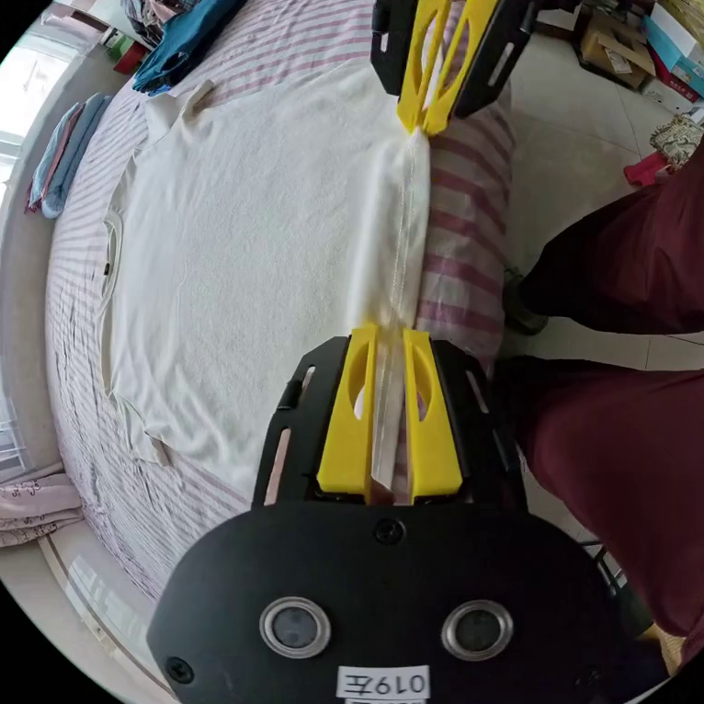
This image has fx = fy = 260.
Quick one: depth of the surface at 484,175?
Estimated at 0.180 metres.
Which of the surface at 455,289 and the surface at 179,256 is at the greater distance from the camera?
The surface at 179,256, by depth.
is the surface at 464,158 nearer to camera compared to the surface at 540,335
Yes
Which is farther from the spot the photo was taken from, the surface at 173,245 or the surface at 459,244?
The farther one is the surface at 173,245.
